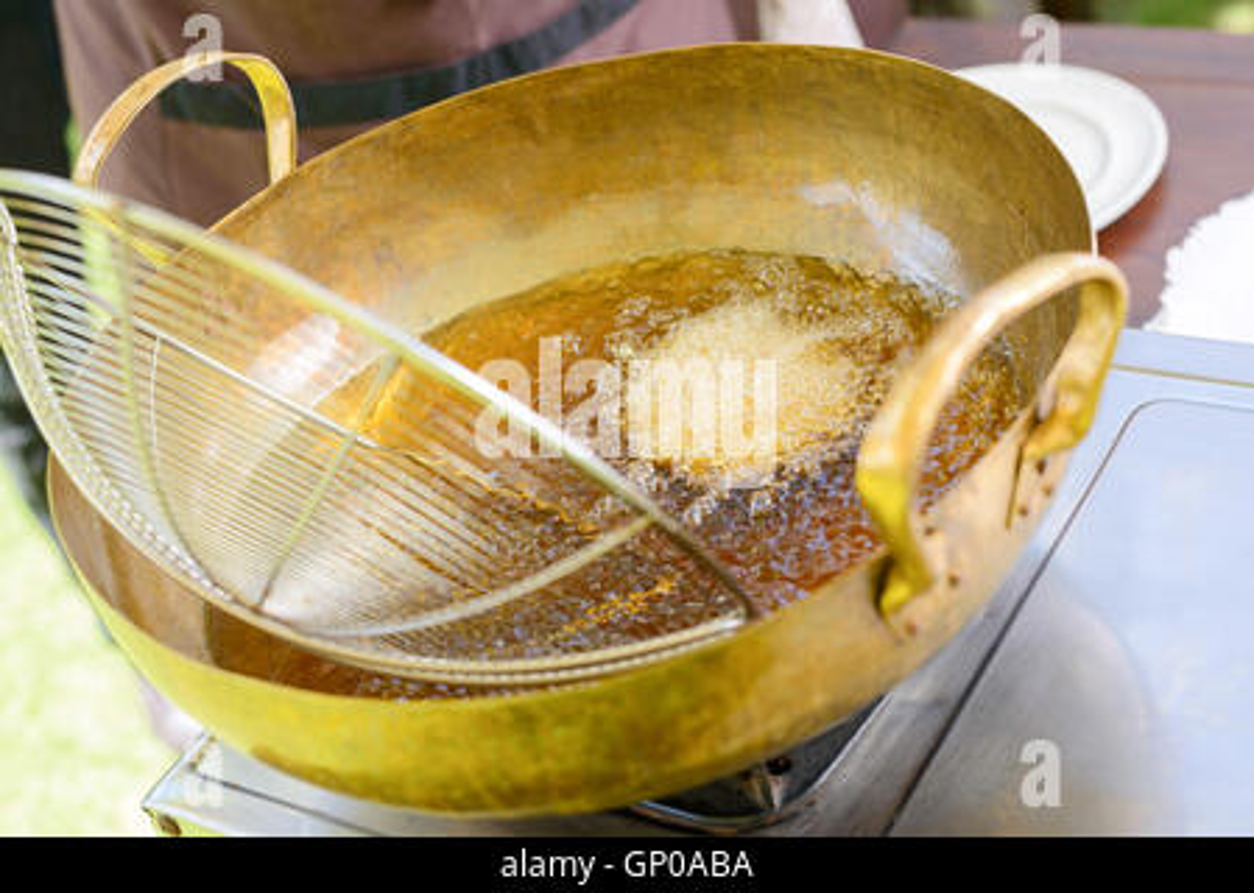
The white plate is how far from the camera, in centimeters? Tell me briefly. 107.0 cm from the camera.
